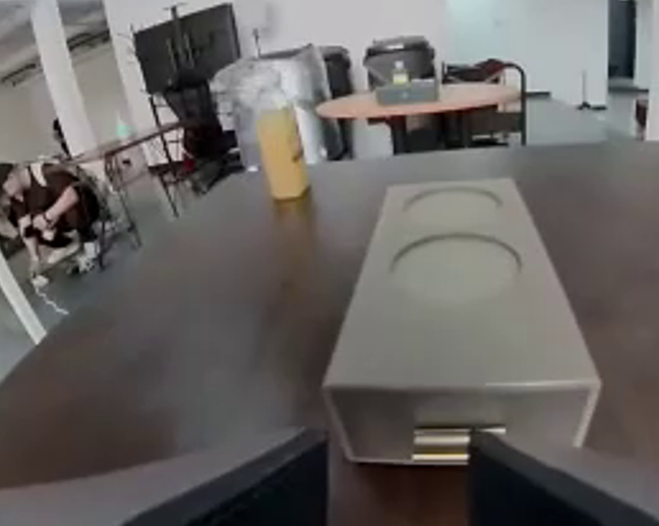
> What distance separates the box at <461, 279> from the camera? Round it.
The estimated depth of the box at <461, 279> from the camera is 8 inches.
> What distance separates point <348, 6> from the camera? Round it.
The estimated depth of point <348, 6> from the camera is 130 inches.
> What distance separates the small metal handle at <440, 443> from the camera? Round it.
The estimated depth of the small metal handle at <440, 443> from the camera is 6 inches.
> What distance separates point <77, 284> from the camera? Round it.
The estimated depth of point <77, 284> from the camera is 93 inches.
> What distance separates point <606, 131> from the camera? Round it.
The estimated depth of point <606, 131> from the camera is 141 inches.
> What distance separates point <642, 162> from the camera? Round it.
The estimated depth of point <642, 162> from the camera is 19 inches.
